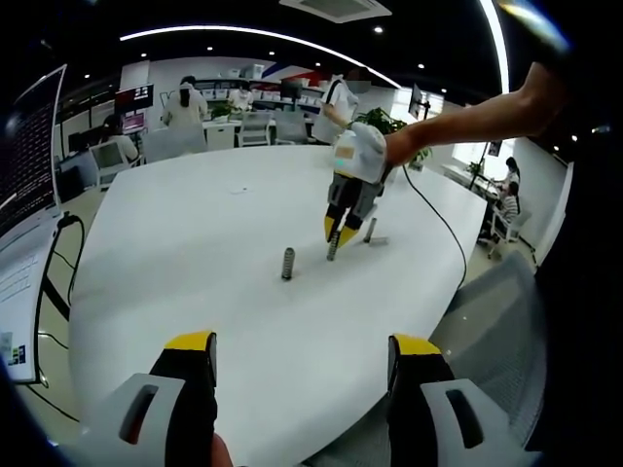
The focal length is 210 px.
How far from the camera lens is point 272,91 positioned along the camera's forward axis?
15.163ft

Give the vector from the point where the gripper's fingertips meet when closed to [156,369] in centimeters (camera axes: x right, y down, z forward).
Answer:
(-6.8, -0.4, -5.8)

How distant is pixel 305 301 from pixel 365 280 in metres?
0.118

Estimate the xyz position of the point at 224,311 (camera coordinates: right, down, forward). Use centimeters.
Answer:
(-11.3, 9.5, 25.7)

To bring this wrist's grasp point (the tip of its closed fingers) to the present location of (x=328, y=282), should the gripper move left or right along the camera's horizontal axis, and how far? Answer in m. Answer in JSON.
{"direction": "right", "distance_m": 0.032}

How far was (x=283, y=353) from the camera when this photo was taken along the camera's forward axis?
22.4 centimetres

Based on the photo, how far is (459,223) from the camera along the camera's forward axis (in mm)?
660

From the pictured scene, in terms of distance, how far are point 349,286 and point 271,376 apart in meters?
0.192

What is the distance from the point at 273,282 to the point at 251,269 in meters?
0.046

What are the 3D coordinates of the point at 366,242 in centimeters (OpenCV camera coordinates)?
(13.2, 0.1, 44.1)

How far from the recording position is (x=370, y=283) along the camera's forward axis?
34.1 cm

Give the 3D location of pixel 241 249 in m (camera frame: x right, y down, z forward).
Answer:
(-0.119, 0.013, 0.366)

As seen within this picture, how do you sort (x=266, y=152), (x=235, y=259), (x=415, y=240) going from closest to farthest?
(x=235, y=259)
(x=415, y=240)
(x=266, y=152)

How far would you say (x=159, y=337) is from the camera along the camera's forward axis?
0.199 m

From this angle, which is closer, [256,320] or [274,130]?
[256,320]

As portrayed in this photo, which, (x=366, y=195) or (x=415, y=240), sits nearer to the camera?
(x=366, y=195)

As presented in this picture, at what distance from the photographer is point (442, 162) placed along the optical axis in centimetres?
435.5

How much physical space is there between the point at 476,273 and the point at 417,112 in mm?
1940

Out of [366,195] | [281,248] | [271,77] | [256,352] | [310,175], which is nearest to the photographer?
[256,352]

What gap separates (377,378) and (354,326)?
8.4cm

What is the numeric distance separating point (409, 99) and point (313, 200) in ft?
20.660

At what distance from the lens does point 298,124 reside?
7.481ft

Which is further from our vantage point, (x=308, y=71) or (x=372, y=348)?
(x=308, y=71)

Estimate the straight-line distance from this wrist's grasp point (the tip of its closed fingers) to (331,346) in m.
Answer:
0.147

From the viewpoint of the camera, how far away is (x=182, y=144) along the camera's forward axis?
1030mm

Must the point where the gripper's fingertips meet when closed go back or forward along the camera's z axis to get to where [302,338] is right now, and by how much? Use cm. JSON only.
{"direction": "forward", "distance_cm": 13.0}

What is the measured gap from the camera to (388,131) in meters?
0.709
